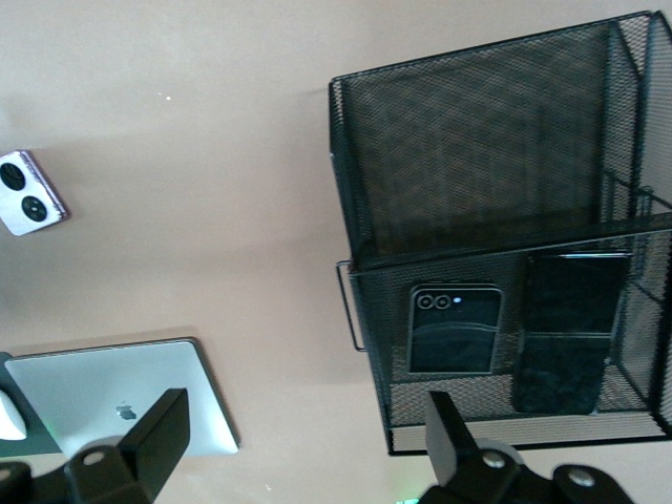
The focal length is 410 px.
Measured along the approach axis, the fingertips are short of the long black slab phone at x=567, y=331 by 158 mm.
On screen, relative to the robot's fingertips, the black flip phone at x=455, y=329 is higher.
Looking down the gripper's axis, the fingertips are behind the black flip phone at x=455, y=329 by 165 mm.
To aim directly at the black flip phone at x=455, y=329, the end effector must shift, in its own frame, down.
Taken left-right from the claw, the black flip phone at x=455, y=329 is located 107 mm to the right.
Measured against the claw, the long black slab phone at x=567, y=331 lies right.
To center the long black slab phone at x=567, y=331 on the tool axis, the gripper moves 197 mm to the right and 21 mm down.
